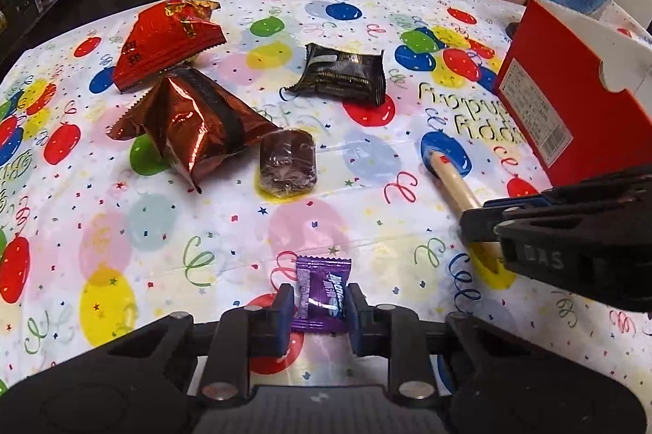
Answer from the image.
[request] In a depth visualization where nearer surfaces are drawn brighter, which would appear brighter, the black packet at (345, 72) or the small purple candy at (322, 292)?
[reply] The small purple candy
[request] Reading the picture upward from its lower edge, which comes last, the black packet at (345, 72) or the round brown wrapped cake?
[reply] The black packet
